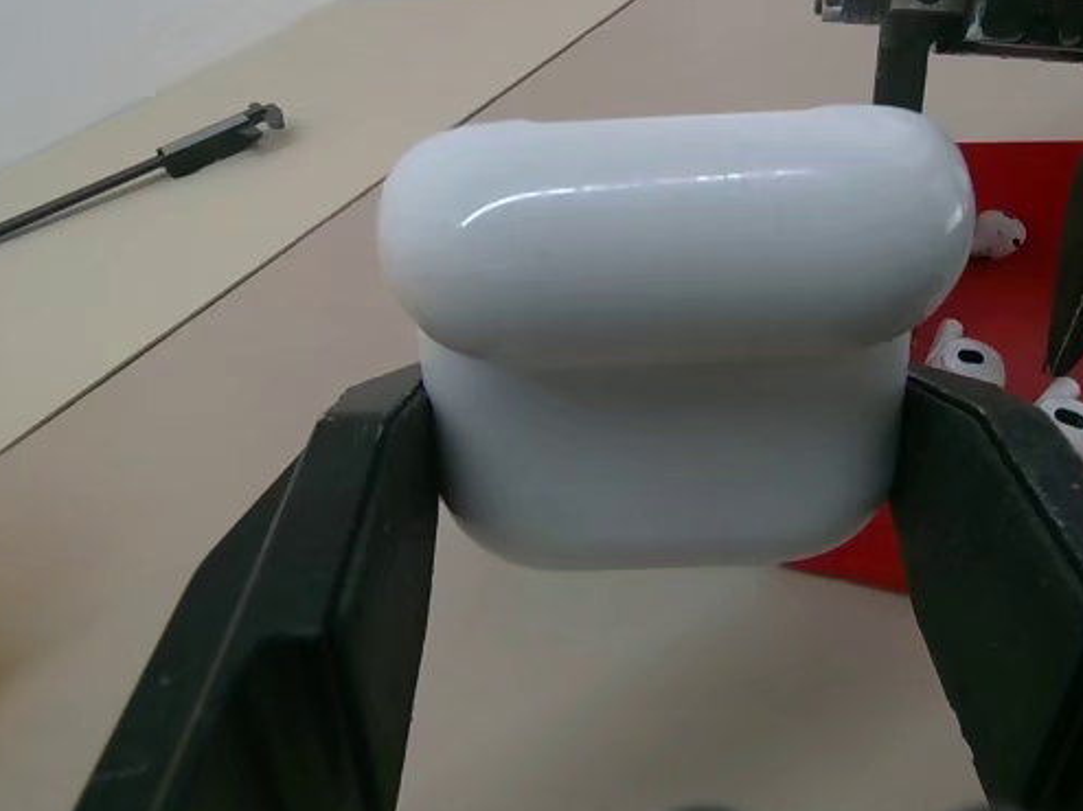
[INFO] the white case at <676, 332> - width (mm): 47
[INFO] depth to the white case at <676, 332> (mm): 75
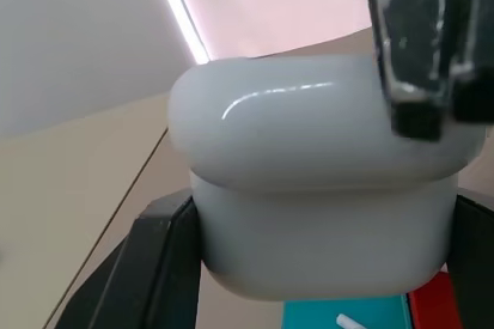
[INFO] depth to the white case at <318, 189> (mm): 76
